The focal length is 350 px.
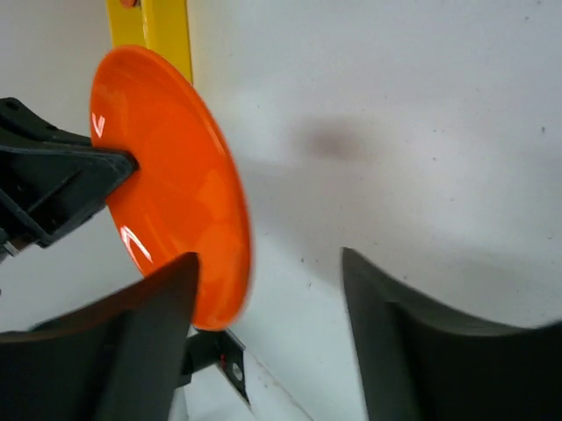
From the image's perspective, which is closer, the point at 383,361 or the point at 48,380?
the point at 48,380

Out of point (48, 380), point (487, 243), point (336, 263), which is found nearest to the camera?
point (48, 380)

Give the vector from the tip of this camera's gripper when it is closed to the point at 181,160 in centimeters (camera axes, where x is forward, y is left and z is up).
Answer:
(3.1, 4.7, 4.6)

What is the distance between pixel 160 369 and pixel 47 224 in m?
0.183

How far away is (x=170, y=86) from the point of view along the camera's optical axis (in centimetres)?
15.3

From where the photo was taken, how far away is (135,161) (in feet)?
0.712

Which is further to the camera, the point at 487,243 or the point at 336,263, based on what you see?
the point at 336,263

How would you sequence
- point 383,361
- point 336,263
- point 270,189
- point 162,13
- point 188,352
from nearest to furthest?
point 383,361 < point 336,263 < point 270,189 < point 162,13 < point 188,352

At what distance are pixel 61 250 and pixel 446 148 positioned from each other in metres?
0.782

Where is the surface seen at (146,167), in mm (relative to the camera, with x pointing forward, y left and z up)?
(211, 83, 28)

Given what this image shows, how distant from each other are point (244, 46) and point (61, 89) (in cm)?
49.8

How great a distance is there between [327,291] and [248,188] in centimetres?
16.5

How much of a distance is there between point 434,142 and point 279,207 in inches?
7.68

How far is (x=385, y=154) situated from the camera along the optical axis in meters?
0.250

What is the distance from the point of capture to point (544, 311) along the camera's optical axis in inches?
7.21

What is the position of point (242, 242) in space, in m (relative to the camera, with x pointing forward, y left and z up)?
(0.144, 0.017, -0.012)

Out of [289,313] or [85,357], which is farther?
[289,313]

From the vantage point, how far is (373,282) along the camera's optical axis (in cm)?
10.2

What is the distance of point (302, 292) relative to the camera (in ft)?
1.235

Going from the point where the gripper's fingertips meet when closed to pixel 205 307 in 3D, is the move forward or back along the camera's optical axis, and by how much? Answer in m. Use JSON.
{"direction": "forward", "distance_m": 0.029}

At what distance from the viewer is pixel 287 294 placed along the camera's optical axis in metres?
0.404

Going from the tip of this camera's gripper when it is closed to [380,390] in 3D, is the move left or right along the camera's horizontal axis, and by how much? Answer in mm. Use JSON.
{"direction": "right", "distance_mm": 31}

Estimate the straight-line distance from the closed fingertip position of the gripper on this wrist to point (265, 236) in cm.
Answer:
27.1

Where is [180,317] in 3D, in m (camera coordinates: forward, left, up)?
(0.118, 0.035, -0.036)

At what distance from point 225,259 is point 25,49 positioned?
2.380 feet

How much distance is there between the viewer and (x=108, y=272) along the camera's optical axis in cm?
79.5

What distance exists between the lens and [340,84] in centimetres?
27.3
